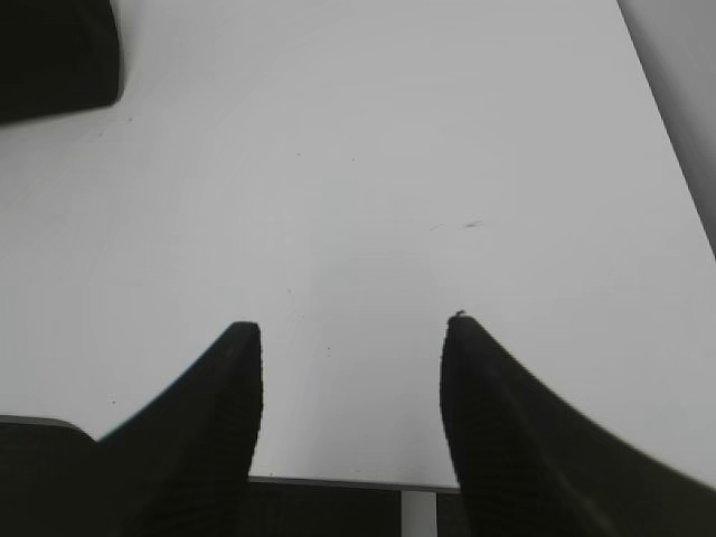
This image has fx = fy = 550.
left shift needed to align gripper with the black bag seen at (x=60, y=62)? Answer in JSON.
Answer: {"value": true}
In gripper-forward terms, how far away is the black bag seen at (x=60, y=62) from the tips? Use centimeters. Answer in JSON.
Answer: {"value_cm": 26.6}
